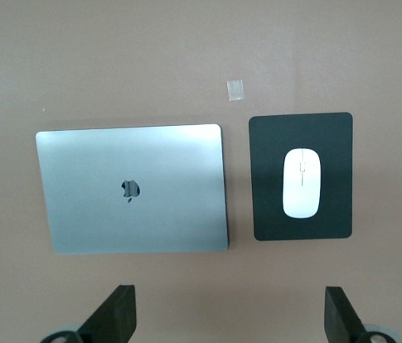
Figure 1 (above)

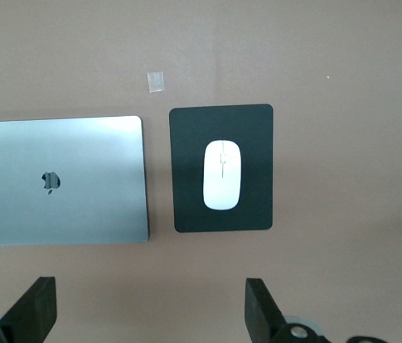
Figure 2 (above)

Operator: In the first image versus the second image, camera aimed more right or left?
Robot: left
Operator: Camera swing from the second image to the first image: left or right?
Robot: left
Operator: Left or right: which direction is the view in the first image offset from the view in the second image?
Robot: left
